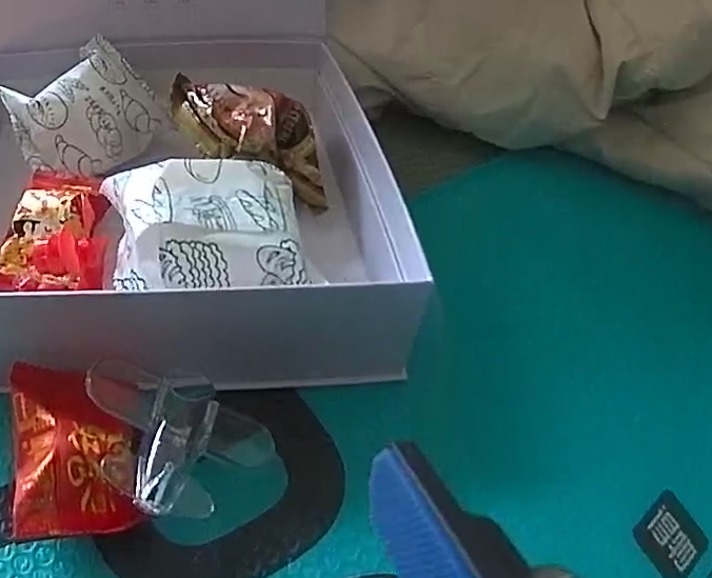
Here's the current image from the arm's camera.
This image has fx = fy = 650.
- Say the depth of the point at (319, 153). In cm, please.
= 40.0
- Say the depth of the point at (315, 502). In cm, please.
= 24.8
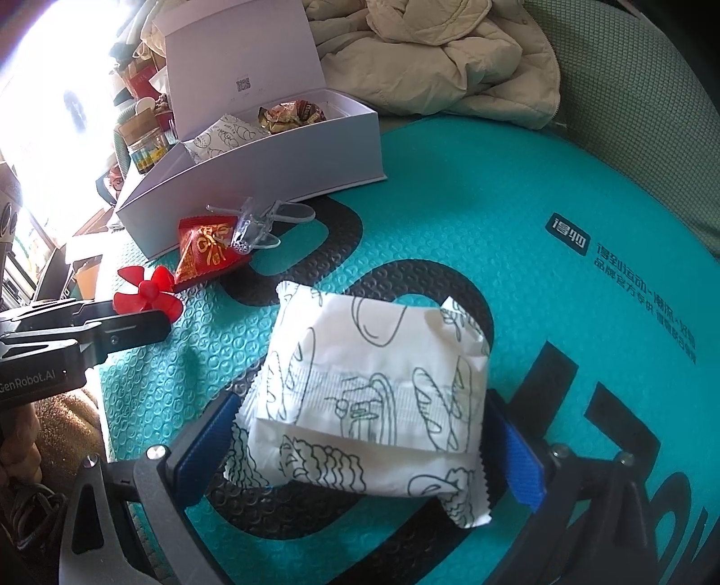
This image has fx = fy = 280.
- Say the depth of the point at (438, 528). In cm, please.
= 8.2
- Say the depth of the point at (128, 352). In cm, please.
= 14.0
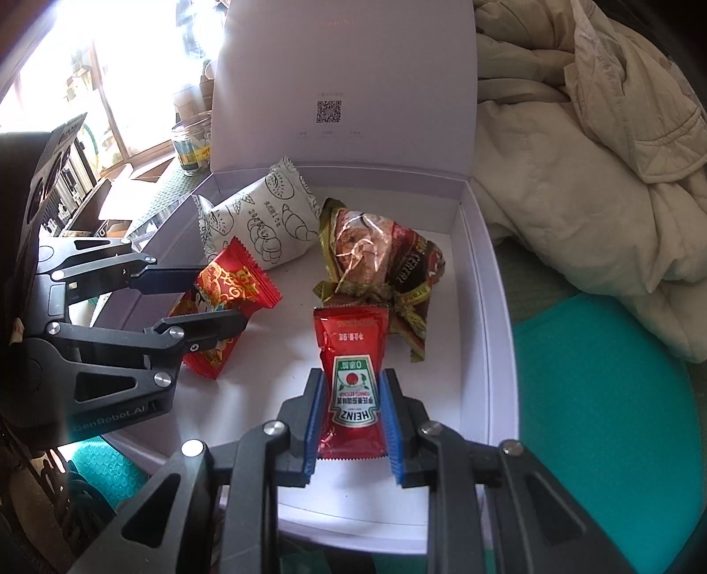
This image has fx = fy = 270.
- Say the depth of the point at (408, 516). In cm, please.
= 10.4
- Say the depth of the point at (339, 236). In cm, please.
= 14.3
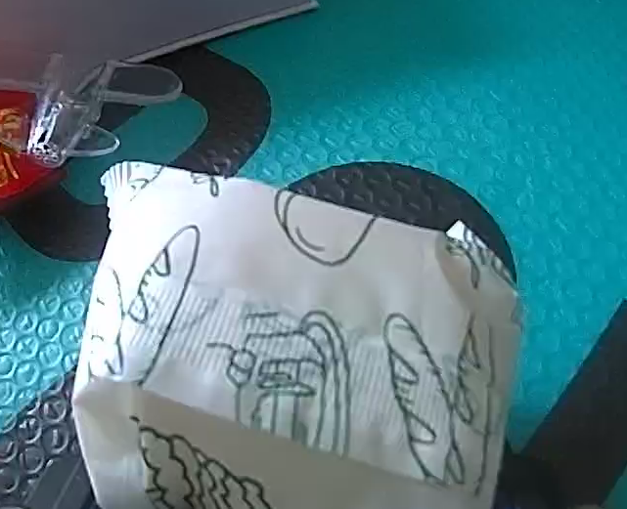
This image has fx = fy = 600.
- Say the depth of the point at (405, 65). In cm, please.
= 21.7
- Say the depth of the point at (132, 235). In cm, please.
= 9.8
